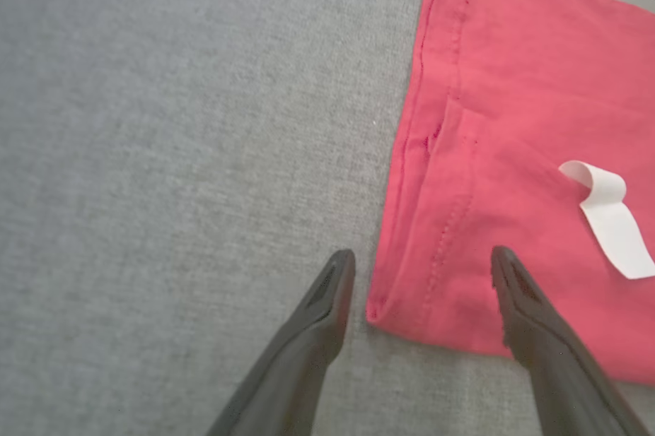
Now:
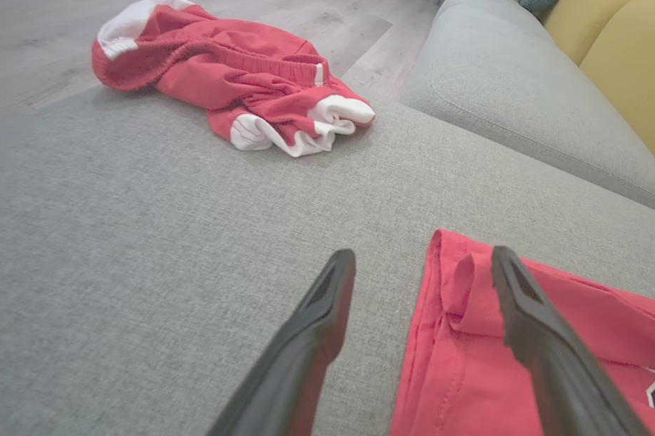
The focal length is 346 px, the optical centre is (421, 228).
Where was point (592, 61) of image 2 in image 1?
out of view
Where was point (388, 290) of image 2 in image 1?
[361, 92]
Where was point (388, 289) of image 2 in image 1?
[361, 91]
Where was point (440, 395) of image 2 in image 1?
[438, 223]
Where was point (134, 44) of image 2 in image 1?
out of view
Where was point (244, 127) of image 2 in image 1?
out of view
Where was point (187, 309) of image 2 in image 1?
[55, 121]
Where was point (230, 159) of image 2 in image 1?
out of view
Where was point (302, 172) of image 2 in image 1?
out of view
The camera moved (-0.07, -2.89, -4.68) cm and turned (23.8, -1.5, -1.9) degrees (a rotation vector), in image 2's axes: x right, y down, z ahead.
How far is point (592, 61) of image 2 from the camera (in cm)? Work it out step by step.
In image 1: out of view, so can't triangulate
Depth by eye ≈ 133.5 cm
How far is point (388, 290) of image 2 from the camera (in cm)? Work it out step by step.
In image 1: (361, 92)
Lens distortion: small
Corrected for the turn = (361, 92) rotated by (-23.8, 1.5, 1.9) degrees = (376, 241)
Parallax in y = 241 - 290 = -49 px
Pixels from centre = 241 - 228 = 13 px
Depth = (focal length × move down - pixels from centre × move ahead) / parallax = (346 × (-2.89) - 13 × (-4.68)) / (-49) = (-999.94 - (-60.84)) / (-49) = -939.1 / (-49) = 19.2 cm
